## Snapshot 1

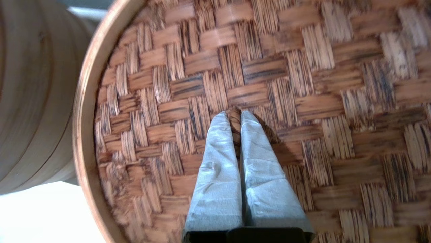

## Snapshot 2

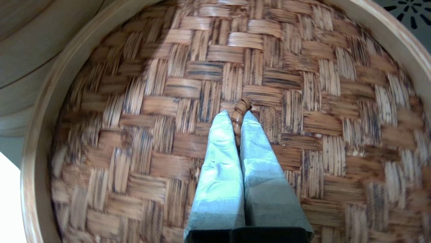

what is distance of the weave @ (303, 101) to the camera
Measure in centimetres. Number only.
15.7
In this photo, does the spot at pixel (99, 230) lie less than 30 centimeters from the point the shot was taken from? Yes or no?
yes
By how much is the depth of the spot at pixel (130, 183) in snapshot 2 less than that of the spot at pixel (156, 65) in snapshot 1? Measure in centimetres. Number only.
4.0
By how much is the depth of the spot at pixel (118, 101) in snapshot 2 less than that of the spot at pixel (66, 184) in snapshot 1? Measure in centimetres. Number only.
20.0
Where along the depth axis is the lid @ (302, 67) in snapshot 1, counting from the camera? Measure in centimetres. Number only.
15.1
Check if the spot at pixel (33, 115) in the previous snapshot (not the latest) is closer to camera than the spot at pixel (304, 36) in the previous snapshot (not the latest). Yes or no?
no
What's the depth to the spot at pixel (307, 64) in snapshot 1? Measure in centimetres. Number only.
15.0
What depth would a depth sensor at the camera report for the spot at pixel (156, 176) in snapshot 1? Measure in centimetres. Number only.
18.6
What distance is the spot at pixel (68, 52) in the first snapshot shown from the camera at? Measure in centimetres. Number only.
27.6
